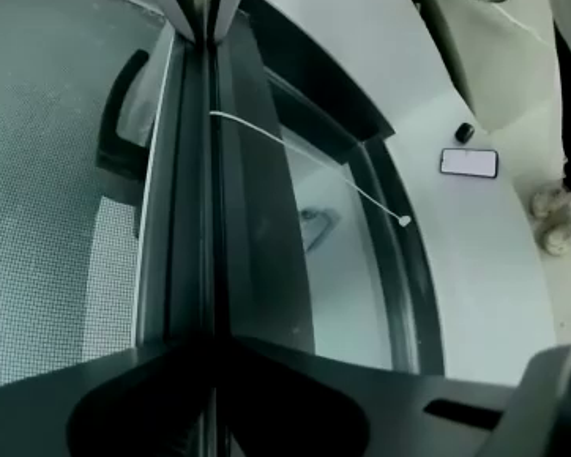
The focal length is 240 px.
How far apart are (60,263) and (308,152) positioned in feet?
2.386

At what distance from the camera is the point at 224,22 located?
0.175 m

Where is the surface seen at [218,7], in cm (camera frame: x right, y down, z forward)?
(-4.4, -19.9, 16.1)

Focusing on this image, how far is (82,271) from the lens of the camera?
0.120m

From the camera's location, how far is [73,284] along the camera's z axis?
0.113 metres

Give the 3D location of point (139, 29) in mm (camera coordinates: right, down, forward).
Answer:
(-190, -301, 242)

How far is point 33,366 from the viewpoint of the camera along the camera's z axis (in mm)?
77

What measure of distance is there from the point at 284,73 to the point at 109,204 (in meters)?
0.551

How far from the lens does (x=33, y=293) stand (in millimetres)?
90

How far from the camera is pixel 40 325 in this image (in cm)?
8.8

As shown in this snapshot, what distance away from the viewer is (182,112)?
0.448ft

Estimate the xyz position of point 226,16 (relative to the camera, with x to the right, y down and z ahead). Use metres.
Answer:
(-0.039, -0.194, 0.171)

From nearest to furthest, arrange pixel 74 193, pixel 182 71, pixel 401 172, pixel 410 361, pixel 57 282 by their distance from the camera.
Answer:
pixel 57 282
pixel 74 193
pixel 182 71
pixel 410 361
pixel 401 172

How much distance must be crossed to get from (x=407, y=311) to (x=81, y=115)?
2.751 feet

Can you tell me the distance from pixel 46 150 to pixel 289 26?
527 millimetres

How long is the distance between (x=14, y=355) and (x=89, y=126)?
0.191m

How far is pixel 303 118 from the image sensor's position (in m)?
0.675

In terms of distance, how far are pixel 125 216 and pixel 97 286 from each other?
0.056m

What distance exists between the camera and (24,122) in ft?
0.344

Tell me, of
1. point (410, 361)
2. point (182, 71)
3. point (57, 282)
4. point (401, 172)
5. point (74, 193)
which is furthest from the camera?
point (401, 172)

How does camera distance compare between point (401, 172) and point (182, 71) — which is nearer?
point (182, 71)

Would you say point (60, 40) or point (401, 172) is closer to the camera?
point (60, 40)

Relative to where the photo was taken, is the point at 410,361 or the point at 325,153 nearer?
the point at 410,361
